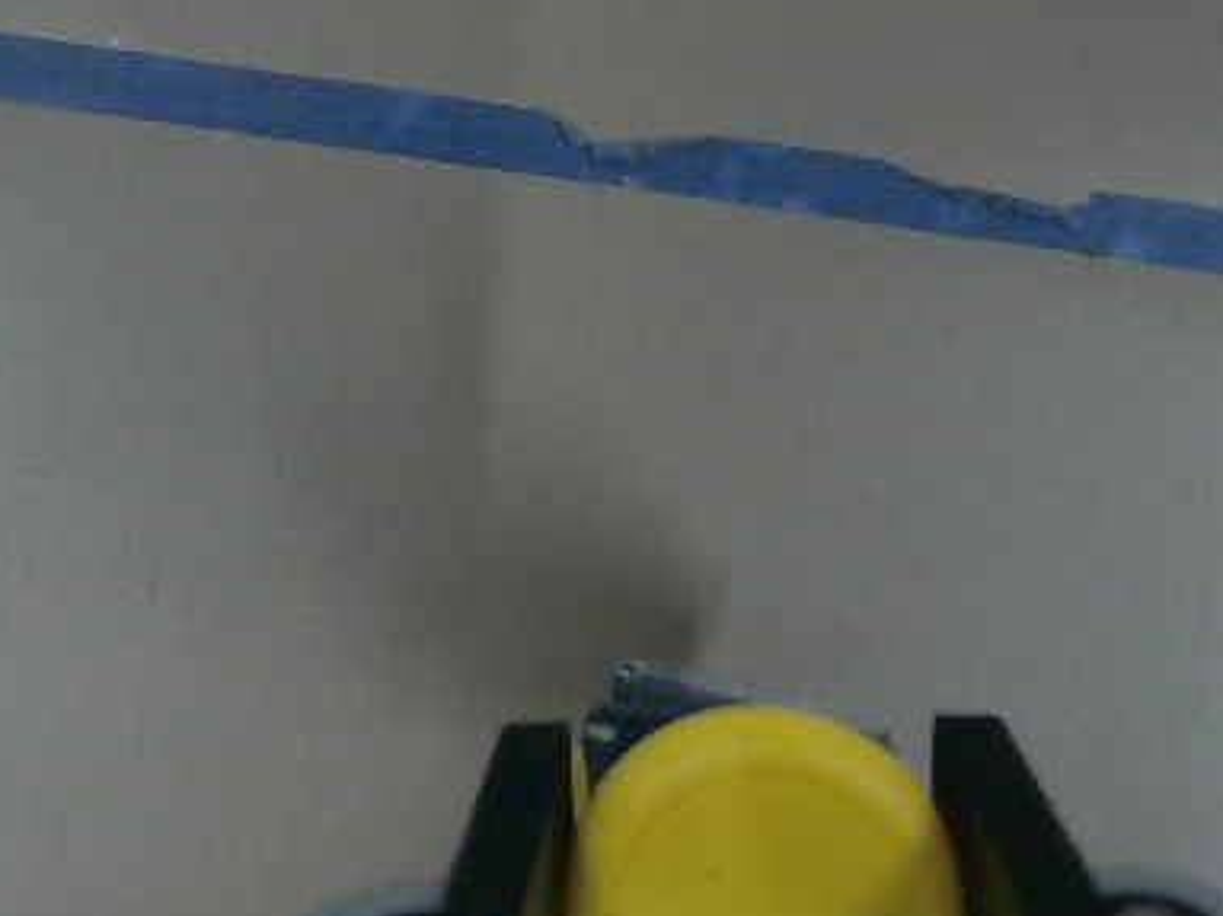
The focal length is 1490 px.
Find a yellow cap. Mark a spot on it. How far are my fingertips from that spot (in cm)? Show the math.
Where the fingertips would meet: pixel (744, 809), depth: about 16.0 cm
Yellow cap: pixel (767, 888), depth: about 14.2 cm
Forward = object depth - fingertip depth = 14.2 - 16.0 = -1.8 cm
Right of the fingertips: about 0.1 cm
Down from the fingertips: about 0.1 cm
Straight-line distance = sqrt(forward^2 + right^2 + down^2) = sqrt((-1.8)^2 + 0.1^2 + 0.1^2) = 1.8 cm
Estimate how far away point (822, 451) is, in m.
0.23
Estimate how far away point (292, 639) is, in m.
0.23
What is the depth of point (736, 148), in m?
0.23
